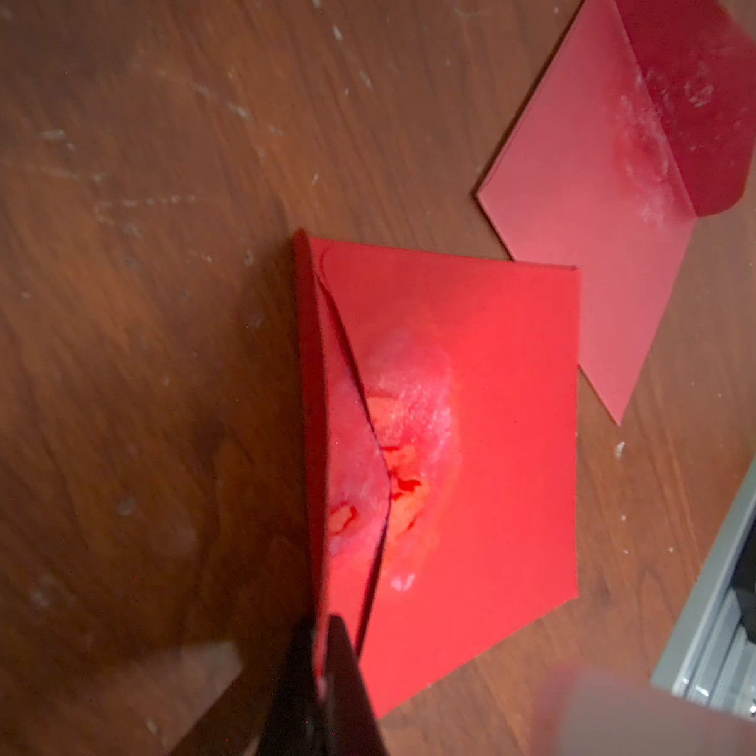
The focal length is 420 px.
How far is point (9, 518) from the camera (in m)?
0.068
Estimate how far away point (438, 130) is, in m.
0.114
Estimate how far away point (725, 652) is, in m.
0.242
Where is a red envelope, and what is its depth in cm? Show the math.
Location: (438, 339)
Endpoints: (436, 254), (457, 666)
Span in pixels = sqrt((457 - 436)^2 + (666 - 254)^2) = 413 px
True span ≈ 10.6 cm
Distance from the camera = focal length * true span / span in pixels = 420 * 10.6 / 413 = 10.8 cm
